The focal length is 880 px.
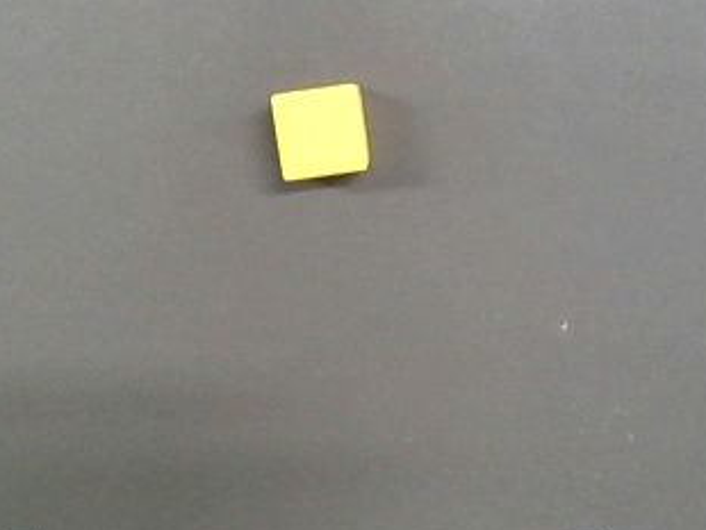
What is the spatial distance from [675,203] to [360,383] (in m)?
0.228

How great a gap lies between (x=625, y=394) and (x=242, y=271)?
25.8 cm

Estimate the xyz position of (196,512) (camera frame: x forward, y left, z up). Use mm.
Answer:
(592, 105, -167)

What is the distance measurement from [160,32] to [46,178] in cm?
11.8

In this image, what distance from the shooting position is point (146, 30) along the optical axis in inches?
21.24

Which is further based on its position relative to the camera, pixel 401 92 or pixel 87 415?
pixel 87 415

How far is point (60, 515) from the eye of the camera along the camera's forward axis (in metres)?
0.595

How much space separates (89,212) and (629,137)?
34.1 centimetres

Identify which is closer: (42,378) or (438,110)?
(438,110)

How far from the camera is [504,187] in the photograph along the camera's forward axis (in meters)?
0.549

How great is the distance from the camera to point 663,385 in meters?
0.568

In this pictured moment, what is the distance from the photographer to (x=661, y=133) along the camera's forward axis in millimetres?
541

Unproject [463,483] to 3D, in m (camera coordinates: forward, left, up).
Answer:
(0.583, -0.073, -0.144)

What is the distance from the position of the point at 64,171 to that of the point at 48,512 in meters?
0.232

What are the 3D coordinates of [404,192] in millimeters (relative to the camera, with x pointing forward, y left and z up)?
(551, -32, 46)

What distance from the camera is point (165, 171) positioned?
1.817 feet

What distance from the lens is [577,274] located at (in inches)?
21.92

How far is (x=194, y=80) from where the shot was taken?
1.783 feet

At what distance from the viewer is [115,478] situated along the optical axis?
0.589 metres

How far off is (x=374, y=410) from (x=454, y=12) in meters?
0.256

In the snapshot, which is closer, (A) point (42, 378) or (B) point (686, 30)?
(B) point (686, 30)
